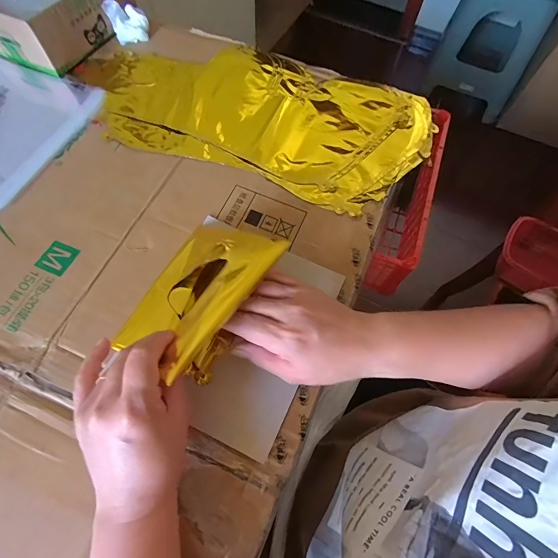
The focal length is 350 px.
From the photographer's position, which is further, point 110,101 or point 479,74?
point 479,74

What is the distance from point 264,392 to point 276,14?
199.7cm

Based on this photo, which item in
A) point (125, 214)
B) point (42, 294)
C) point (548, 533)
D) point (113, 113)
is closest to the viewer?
point (548, 533)

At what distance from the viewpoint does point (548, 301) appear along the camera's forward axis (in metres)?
0.31

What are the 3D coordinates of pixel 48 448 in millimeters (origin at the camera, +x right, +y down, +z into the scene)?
(-190, 140, 289)

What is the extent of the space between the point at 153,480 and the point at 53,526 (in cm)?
11.2

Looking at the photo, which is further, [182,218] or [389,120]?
[389,120]

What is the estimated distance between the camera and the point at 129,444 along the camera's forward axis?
21.8 centimetres

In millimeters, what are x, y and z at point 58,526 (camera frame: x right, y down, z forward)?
(-166, 186, 265)

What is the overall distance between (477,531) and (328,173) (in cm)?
35.9

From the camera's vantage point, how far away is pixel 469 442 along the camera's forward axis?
25.1 cm

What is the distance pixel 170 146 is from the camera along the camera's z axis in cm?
43.1

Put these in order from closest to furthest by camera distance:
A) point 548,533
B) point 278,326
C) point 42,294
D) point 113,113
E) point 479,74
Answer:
point 548,533 < point 278,326 < point 42,294 < point 113,113 < point 479,74

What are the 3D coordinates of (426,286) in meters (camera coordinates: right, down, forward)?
(0.616, 0.029, 1.472)

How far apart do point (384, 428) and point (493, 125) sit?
179.5cm

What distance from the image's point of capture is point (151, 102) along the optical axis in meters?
0.46

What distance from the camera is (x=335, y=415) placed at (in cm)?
49.1

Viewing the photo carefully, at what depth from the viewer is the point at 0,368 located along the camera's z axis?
316 millimetres

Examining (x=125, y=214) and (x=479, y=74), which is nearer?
(x=125, y=214)

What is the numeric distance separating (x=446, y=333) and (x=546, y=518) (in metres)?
0.16

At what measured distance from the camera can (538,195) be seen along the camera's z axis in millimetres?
1646

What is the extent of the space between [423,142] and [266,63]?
0.25 meters

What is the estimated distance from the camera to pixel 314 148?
43.8cm
